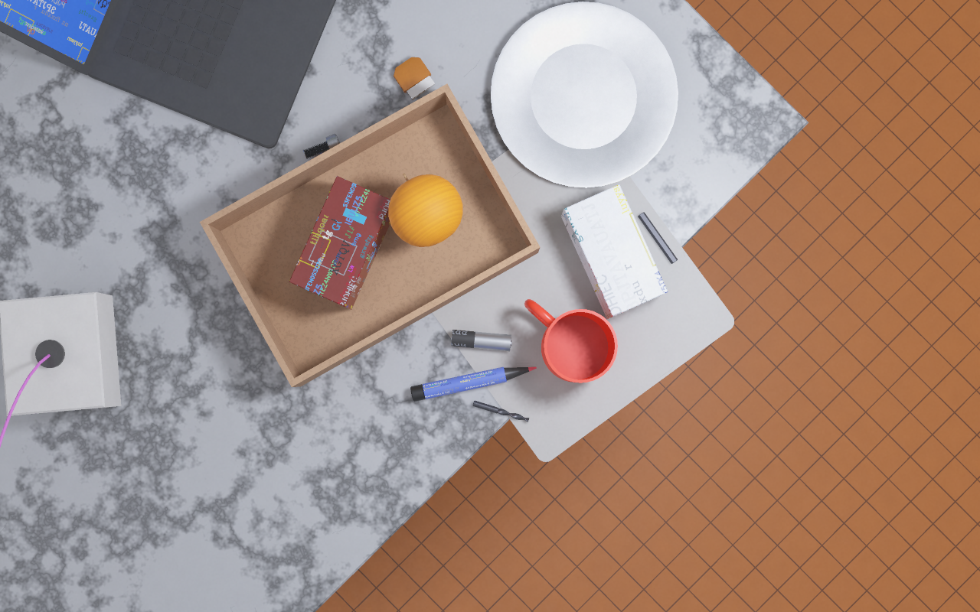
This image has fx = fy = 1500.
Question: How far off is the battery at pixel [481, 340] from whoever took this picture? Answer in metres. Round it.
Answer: The camera is 1.6 m from the battery at pixel [481, 340].

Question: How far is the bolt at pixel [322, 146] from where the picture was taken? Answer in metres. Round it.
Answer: It's 1.7 m away.

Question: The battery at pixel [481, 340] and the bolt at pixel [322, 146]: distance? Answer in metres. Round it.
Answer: Roughly 0.3 m in a straight line.

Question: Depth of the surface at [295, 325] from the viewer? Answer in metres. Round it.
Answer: I'd say 1.7 m.

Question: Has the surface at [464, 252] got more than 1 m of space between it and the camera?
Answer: yes

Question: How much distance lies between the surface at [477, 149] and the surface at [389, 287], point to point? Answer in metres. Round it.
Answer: My estimate is 0.2 m.

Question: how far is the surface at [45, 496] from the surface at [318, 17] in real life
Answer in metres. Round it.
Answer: ~0.6 m

